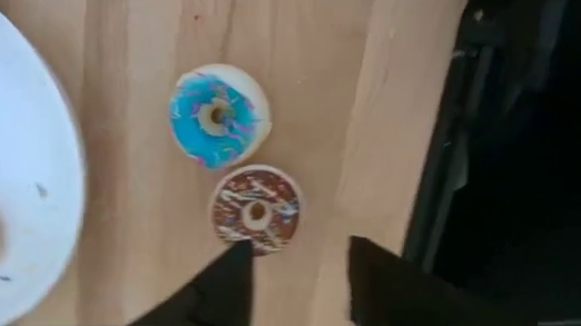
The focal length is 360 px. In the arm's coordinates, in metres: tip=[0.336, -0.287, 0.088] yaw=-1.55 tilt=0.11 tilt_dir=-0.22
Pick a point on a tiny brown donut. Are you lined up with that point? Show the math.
Tiny brown donut: pixel (256, 209)
Spot straight below the gripper: (282, 188)
Offset right in the image ≈ -0.012 m
Offset up in the image ≈ -0.013 m
Image right, in the arm's axes = (cos(yaw), sin(yaw)) = (cos(-1.55), sin(-1.55)) = (0.021, -1.000)
Image up, in the arm's axes = (-sin(yaw), cos(yaw)) = (1.000, 0.021)
Move = offset right × image right + offset up × image up = -0.012 × (0.021, -1.000) + (-0.013) × (1.000, 0.021) = (-0.013, 0.012) m
New position = tip + move = (0.336, -0.287) + (-0.013, 0.012) = (0.323, -0.275) m
Distance to move = √((-0.013)² + 0.012²) = 0.018 m
Lined up (within 0.02 m)? 0.018 < 0.02, so yes
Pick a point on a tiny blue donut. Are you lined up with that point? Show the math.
Tiny blue donut: pixel (219, 115)
Spot straight below the gripper: (282, 188)
Offset right in the image ≈ -0.029 m
Offset up in the image ≈ 0.036 m
Image right, in the arm's axes = (cos(yaw), sin(yaw)) = (cos(-1.55), sin(-1.55)) = (0.021, -1.000)
Image up, in the arm's axes = (-sin(yaw), cos(yaw)) = (1.000, 0.021)
Move = offset right × image right + offset up × image up = -0.029 × (0.021, -1.000) + 0.036 × (1.000, 0.021) = (0.035, 0.030) m
New position = tip + move = (0.336, -0.287) + (0.035, 0.030) = (0.371, -0.257) m
Distance to move = √(0.035² + 0.030²) = 0.046 m
Lined up (within 0.02 m)? 0.046 ≥ 0.02, so no
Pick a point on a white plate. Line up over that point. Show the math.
White plate: pixel (6, 112)
Spot straight below the gripper: (282, 188)
Offset right in the image ≈ -0.140 m
Offset up in the image ≈ 0.038 m
Image right, in the arm's axes = (cos(yaw), sin(yaw)) = (cos(-1.55), sin(-1.55)) = (0.021, -1.000)
Image up, in the arm's axes = (-sin(yaw), cos(yaw)) = (1.000, 0.021)
Move = offset right × image right + offset up × image up = -0.140 × (0.021, -1.000) + 0.038 × (1.000, 0.021) = (0.035, 0.141) m
New position = tip + move = (0.336, -0.287) + (0.035, 0.141) = (0.371, -0.146) m
Distance to move = √(0.035² + 0.141²) = 0.145 m
Lined up before moving (within 0.02 m)? 0.145 ≥ 0.02, so no
